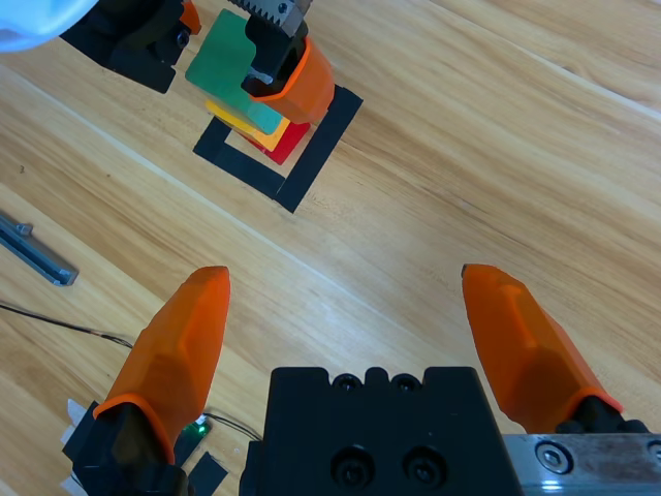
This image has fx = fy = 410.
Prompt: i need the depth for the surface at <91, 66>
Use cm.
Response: 35.2

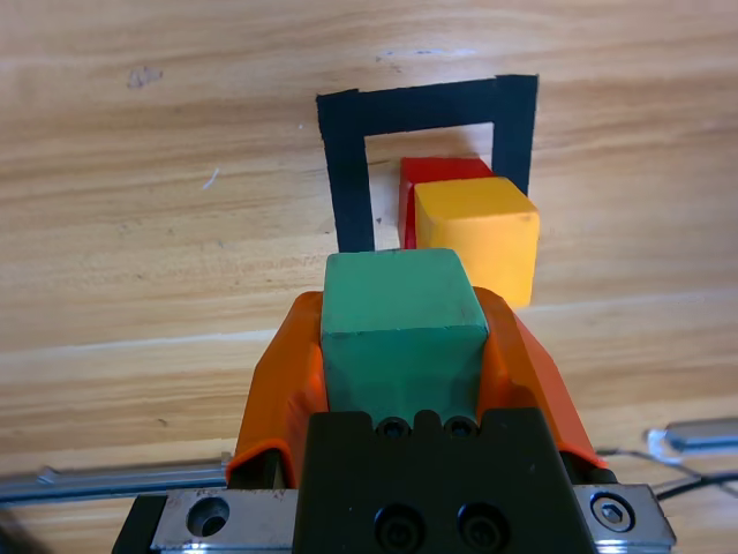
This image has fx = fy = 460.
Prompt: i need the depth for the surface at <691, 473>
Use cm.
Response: 35.7

